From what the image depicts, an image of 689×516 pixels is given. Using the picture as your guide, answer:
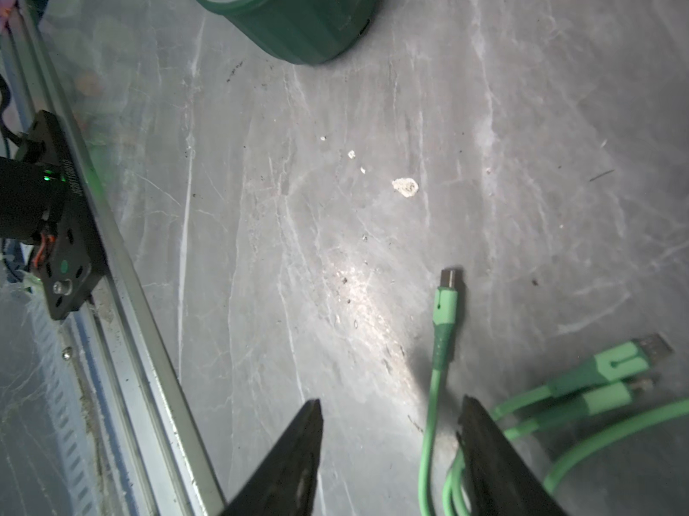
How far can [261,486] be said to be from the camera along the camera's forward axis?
2.55 inches

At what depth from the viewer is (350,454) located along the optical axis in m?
0.147

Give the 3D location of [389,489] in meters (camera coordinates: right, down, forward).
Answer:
(0.022, 0.099, 0.134)

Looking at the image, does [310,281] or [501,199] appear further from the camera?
[310,281]

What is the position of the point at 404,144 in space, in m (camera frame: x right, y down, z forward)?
(0.030, -0.053, 0.141)

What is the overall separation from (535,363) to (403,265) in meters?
0.066

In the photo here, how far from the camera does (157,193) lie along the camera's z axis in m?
0.249

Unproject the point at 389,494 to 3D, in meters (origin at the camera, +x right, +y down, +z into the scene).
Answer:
(0.021, 0.102, 0.134)

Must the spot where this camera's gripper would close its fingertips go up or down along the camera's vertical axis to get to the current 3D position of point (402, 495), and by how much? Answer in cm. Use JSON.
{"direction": "down", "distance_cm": 5.1}

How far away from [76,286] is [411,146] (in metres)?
0.296

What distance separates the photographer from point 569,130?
0.104m

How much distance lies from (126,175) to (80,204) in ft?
0.176

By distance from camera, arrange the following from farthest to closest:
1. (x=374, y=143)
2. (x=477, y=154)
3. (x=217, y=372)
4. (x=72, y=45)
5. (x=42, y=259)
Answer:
(x=72, y=45), (x=42, y=259), (x=217, y=372), (x=374, y=143), (x=477, y=154)

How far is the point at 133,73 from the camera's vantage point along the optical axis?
11.08 inches

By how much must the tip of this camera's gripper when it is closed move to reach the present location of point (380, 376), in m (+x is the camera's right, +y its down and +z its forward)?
(0.005, 0.005, 0.045)

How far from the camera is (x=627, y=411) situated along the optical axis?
0.091 m

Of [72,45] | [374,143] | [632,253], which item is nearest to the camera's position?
[632,253]

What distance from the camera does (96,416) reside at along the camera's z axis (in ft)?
0.876

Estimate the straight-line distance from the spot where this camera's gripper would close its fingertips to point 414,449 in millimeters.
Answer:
50

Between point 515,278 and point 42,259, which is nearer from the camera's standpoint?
point 515,278

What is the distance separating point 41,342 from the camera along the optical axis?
323mm

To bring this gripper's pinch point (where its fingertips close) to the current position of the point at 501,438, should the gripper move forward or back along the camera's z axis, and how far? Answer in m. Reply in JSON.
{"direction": "back", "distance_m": 0.024}

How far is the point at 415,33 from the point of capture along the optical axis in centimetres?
14.1

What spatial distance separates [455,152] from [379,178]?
39 millimetres

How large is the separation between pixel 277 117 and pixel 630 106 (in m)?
0.176

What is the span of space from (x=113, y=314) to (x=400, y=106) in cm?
27.5

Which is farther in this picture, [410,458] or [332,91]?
[332,91]
